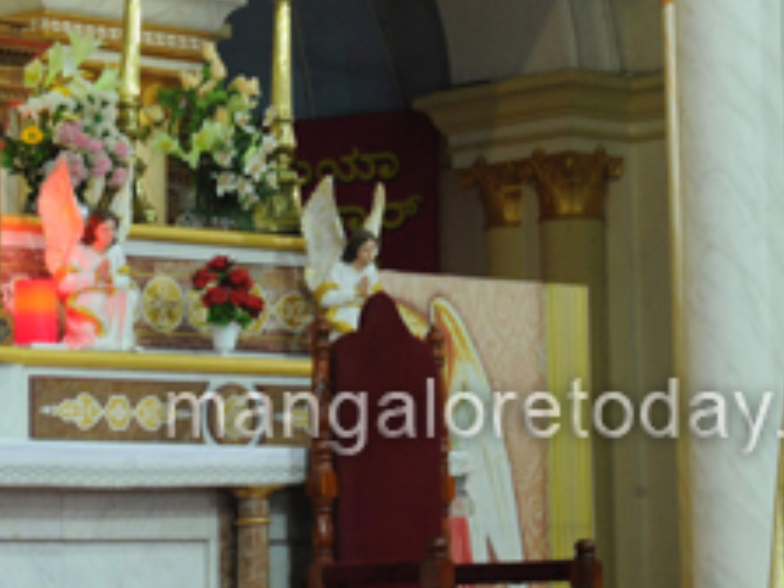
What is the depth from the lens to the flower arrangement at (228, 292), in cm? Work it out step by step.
Edges: (211, 258), (246, 329)
True size parallel to the image plane ≈ 23.1 cm
Apparent size = √((246 - 211)² + (329 - 258)²) = 79 px
Focal length ≈ 2440 px
Distance = focal length × true size / apparent size = 2440 × 23.1 / 79 = 713.5 cm
